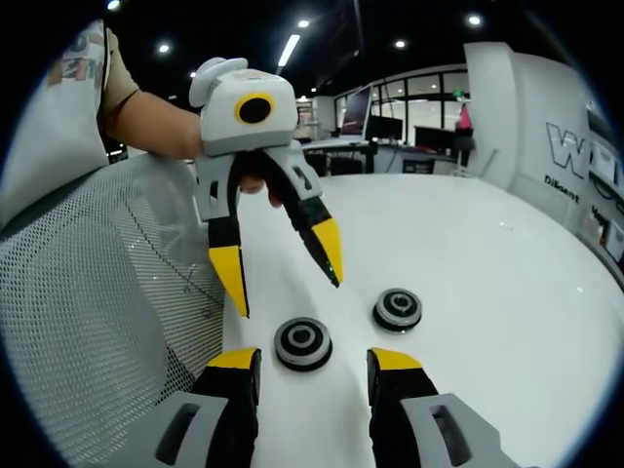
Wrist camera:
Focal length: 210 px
Checking: how far is the spot at (x=406, y=108) from my camera right now?
[A] 302 centimetres
[B] 158 centimetres
[A] 302 centimetres
Between the spot at (x=342, y=182) and the spot at (x=406, y=108), how far is it?
[A] 197 centimetres
[B] 385 centimetres
[B] 385 centimetres
please estimate depth for the spot at (x=334, y=328)
[A] 11 centimetres
[B] 17 centimetres
[C] 27 centimetres
[D] 43 centimetres
[B] 17 centimetres
